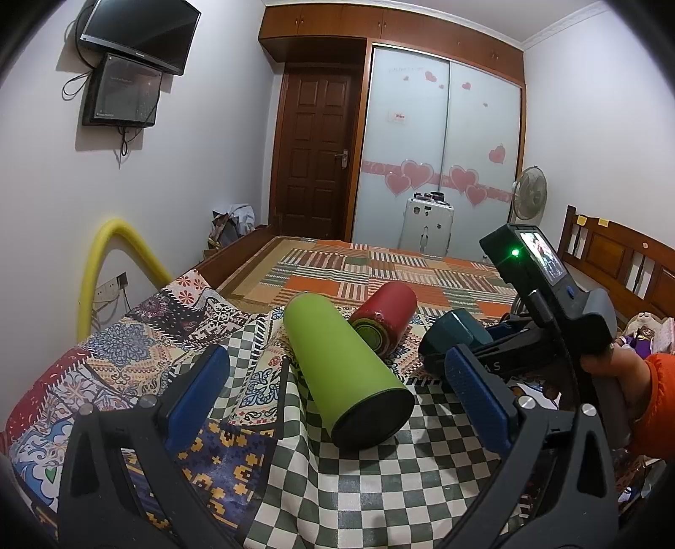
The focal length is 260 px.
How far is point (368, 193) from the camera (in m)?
2.121
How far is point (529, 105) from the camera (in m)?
1.537
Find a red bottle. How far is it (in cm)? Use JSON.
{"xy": [386, 323], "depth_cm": 25.6}
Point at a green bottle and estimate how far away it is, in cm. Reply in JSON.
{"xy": [346, 372], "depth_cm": 16.9}
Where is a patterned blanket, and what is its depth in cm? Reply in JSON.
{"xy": [139, 351], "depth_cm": 29.6}
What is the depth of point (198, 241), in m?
1.606
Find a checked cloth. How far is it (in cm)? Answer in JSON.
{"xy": [380, 486], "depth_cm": 13.2}
